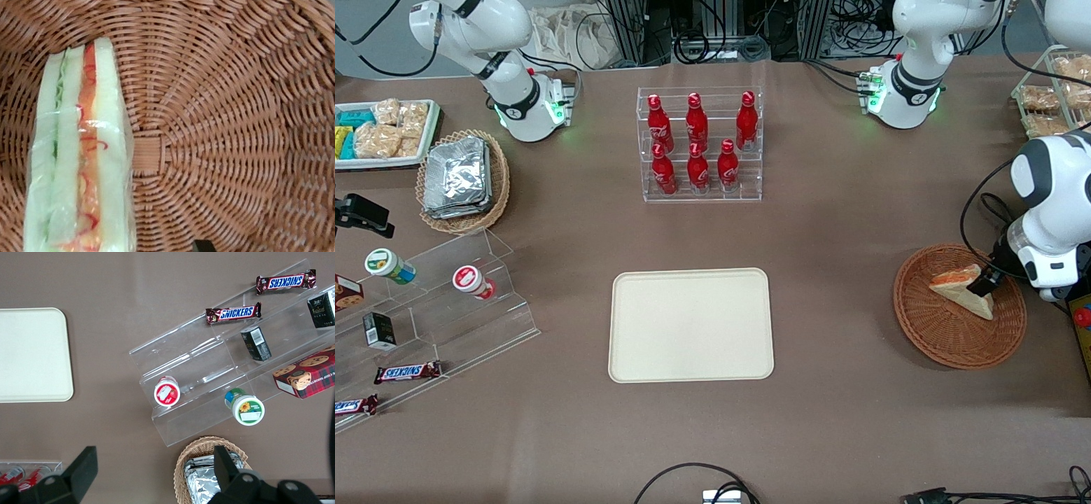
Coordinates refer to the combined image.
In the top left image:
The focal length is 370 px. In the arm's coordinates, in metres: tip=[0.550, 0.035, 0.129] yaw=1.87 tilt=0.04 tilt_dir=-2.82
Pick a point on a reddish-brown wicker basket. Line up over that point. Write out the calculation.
Reddish-brown wicker basket: pixel (252, 113)
Where the gripper would land: (86, 244)
Offset right in the picture: about 0.113 m
Offset up in the picture: about 0.048 m
Picture right, in the arm's axes = (cos(yaw), sin(yaw)) = (cos(1.87), sin(1.87)) = (-0.295, 0.956)
Picture up, in the arm's axes = (-sin(yaw), cos(yaw)) = (-0.956, -0.295)
Move = offset right * picture right + offset up * picture up = 0.113 * (-0.295, 0.956) + 0.048 * (-0.956, -0.295) = (-0.079, 0.094) m
New position = tip + move = (0.550, 0.035) + (-0.079, 0.094) = (0.471, 0.129) m
Distance to move = sqrt((-0.079)^2 + 0.094^2) = 0.123 m
Lined up before the move (within 0.02 m)? 0.123 >= 0.02, so no
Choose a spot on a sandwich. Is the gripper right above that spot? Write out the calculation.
Sandwich: pixel (79, 169)
Where the gripper would land: (86, 244)
Offset right in the picture: about -0.006 m
Offset up in the picture: about 0.028 m
Picture right, in the arm's axes = (cos(yaw), sin(yaw)) = (cos(1.87), sin(1.87)) = (-0.295, 0.956)
Picture up, in the arm's axes = (-sin(yaw), cos(yaw)) = (-0.956, -0.295)
Move = offset right * picture right + offset up * picture up = -0.006 * (-0.295, 0.956) + 0.028 * (-0.956, -0.295) = (-0.025, -0.014) m
New position = tip + move = (0.550, 0.035) + (-0.025, -0.014) = (0.525, 0.021) m
Distance to move = sqrt((-0.025)^2 + (-0.014)^2) = 0.029 m
Lined up (within 0.02 m)? 0.029 >= 0.02, so no
